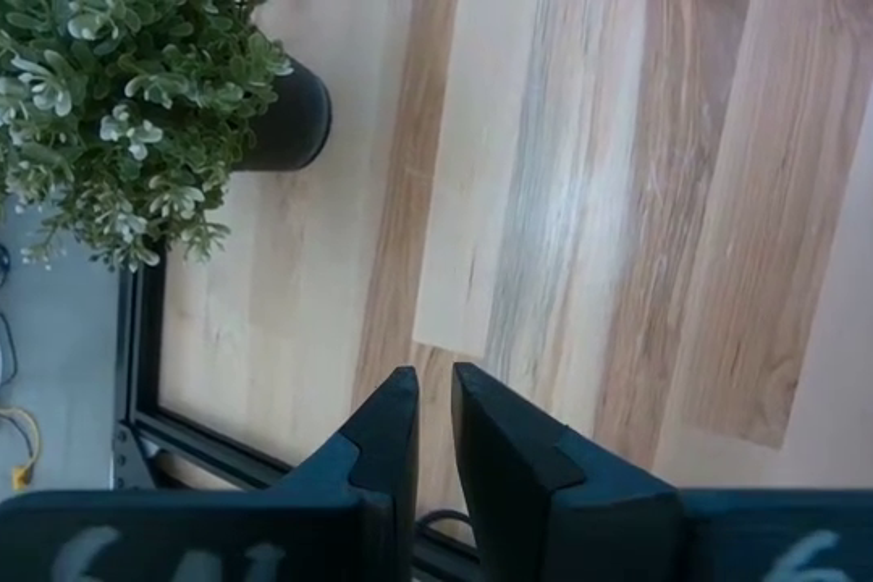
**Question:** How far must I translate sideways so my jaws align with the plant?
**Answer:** left: 0.095 m

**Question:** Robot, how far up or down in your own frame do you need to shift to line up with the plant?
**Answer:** up: 0.067 m

